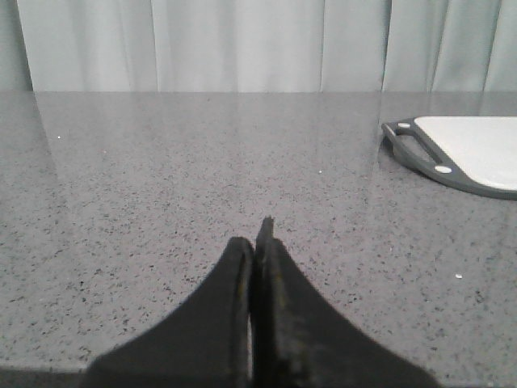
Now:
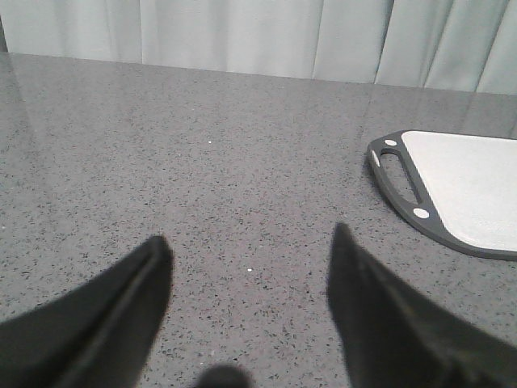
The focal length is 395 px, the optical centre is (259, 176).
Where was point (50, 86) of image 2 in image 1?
[72, 110]
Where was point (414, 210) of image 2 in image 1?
[436, 167]
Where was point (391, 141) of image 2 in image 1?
[404, 124]
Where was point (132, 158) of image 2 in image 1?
[150, 151]
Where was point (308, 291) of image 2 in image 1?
[333, 231]
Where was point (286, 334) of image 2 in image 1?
[313, 262]
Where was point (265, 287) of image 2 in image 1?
[289, 229]
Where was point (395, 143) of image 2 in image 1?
[408, 125]
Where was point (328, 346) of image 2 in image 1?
[359, 270]
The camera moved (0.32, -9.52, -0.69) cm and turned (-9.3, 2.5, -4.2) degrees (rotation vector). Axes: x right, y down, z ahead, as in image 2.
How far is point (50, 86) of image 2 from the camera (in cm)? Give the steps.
In image 1: (72, 110)
Lens distortion: small
With the camera's turn undone = (72, 110) rotated by (9.3, -2.5, 4.2) degrees = (49, 24)
Disparity in y = 24 - 86 = -62 px
Pixels from centre = 24 - 176 = -152 px
Depth = (focal length × move down - pixels from centre × move ahead) / disparity = (395 × (-9.52) - (-152) × (-0.69)) / (-62) = (-3760.4 - 104.88) / (-62) = -3865.28 / (-62) = 62.3 cm
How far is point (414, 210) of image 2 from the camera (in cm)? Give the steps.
In image 1: (436, 167)
Lens distortion: small
With the camera's turn undone = (436, 167) rotated by (9.3, -2.5, 4.2) degrees = (421, 115)
Disparity in y = 115 - 210 = -95 px
Pixels from centre = 115 - 176 = -61 px
Depth = (focal length × move down - pixels from centre × move ahead) / disparity = (395 × (-9.52) - (-61) × (-0.69)) / (-95) = (-3760.4 - 42.09) / (-95) = -3802.49 / (-95) = 40.0 cm
